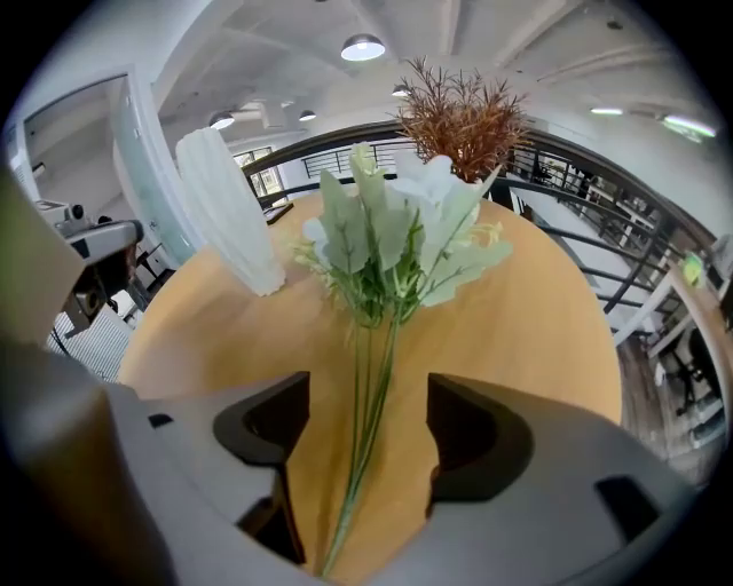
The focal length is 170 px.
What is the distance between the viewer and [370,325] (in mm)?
156

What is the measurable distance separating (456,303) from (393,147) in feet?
20.119

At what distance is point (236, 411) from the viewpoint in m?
0.043

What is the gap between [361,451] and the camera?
0.284ft

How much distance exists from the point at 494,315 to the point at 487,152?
0.221 meters

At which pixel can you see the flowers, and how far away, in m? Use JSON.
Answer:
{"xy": [395, 230], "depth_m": 0.097}

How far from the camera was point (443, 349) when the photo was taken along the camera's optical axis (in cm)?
13.2

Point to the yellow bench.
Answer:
(538, 332)

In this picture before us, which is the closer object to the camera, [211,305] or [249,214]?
[249,214]

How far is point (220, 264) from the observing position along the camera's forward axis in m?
0.317

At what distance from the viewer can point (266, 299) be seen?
0.207 m

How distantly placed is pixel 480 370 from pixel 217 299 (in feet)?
1.160

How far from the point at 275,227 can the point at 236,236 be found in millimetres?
310

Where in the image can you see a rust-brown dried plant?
(458, 113)

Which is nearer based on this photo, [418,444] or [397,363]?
[418,444]

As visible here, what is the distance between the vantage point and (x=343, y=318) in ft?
0.555

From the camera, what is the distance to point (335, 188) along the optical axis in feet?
0.352

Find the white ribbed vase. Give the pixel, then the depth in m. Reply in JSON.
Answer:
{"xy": [229, 211], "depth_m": 0.134}

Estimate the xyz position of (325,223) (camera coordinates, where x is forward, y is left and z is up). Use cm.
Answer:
(10.4, 2.6, 4.3)

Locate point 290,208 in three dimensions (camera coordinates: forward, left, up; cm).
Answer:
(52.1, 25.9, 28.0)

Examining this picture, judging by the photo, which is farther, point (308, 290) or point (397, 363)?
point (308, 290)
